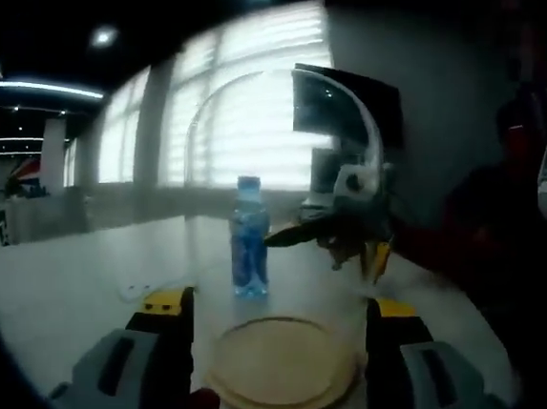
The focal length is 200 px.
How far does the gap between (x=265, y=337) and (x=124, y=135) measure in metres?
3.353

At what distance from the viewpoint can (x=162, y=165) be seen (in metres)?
1.970

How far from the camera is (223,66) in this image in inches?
63.71

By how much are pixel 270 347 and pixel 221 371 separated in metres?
0.068

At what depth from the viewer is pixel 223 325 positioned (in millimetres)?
256

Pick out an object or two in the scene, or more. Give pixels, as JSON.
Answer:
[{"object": "cover", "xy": [287, 166]}]

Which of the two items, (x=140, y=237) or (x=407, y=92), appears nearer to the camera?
(x=140, y=237)

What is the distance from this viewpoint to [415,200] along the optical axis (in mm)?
1046

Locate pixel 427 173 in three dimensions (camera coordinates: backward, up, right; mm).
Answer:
(-994, 206, 968)

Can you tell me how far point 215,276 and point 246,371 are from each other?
29.3cm

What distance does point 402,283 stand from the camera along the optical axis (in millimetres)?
357

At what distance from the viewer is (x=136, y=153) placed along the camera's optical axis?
2188mm

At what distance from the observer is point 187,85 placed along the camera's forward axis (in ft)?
5.896

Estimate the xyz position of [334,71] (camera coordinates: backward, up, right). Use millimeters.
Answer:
(-893, 728, 323)

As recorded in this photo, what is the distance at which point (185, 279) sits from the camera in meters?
0.399

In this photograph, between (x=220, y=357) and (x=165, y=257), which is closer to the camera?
(x=220, y=357)

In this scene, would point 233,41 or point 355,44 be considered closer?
point 355,44

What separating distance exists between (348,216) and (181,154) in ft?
6.440
